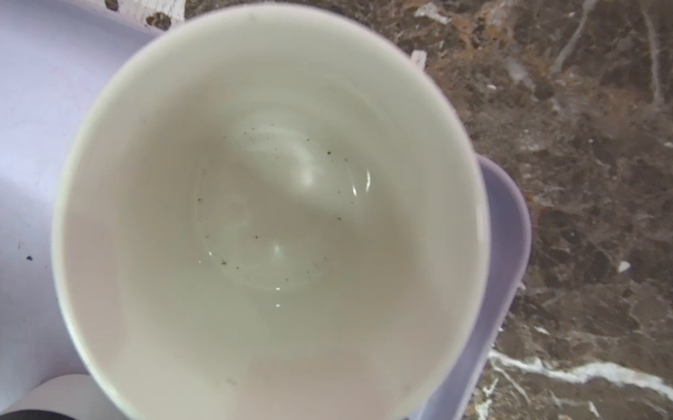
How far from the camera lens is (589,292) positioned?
0.604 feet

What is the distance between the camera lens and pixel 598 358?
7.43 inches

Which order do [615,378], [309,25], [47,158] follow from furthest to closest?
[615,378], [47,158], [309,25]

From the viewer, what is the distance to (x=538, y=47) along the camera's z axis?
0.17 metres

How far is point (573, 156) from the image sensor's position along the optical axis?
175 millimetres

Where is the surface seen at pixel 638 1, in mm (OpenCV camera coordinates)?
(118, -79, 171)

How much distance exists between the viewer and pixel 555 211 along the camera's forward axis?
0.18 m

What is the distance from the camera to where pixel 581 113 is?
17.3cm

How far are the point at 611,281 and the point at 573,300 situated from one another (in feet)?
0.06

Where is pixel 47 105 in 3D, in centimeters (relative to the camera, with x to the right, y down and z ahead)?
(-12.4, -4.2, 13.5)

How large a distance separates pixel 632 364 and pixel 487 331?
0.07 m

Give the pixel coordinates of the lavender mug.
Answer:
[271,224]

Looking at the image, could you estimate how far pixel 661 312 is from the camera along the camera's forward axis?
190mm

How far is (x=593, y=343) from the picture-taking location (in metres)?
0.19

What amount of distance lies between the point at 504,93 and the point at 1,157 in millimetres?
218

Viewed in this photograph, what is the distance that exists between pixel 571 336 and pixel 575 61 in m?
0.11

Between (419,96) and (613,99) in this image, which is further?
(613,99)
